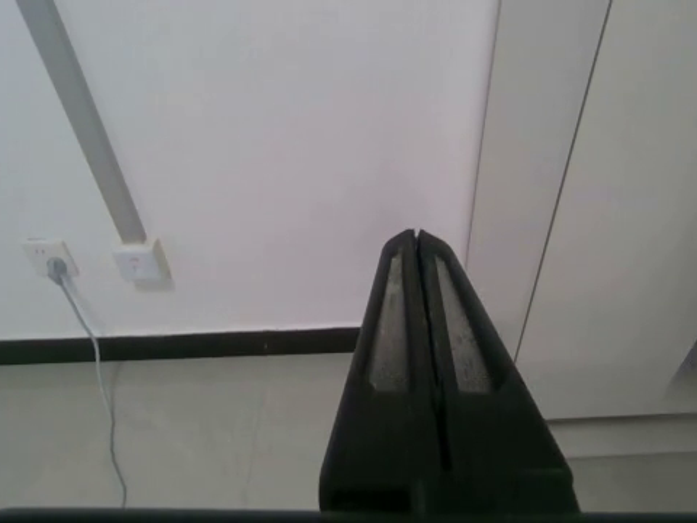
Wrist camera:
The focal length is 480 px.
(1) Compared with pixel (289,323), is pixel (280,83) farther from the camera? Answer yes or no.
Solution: no
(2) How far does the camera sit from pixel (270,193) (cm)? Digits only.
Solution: 64.4
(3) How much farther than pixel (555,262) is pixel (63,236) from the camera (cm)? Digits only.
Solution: 25.6
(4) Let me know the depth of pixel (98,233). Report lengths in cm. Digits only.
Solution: 67.9
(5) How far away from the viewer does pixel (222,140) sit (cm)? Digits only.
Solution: 59.8
